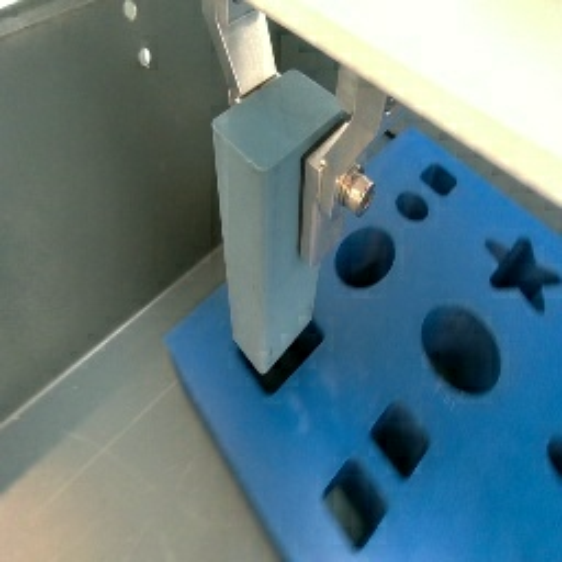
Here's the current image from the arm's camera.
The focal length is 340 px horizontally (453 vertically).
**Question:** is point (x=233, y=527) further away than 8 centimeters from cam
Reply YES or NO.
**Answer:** YES

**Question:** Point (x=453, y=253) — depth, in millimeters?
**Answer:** Roughly 219 millimeters from the viewpoint.

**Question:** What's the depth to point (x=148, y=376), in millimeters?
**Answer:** It's roughly 233 millimeters from the lens.

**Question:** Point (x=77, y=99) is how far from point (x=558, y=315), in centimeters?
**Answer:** Straight line: 28.9 centimeters.

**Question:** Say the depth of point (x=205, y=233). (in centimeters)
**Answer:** Estimated at 27.4 centimeters.

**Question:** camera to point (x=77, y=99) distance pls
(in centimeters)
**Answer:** Roughly 18.6 centimeters.

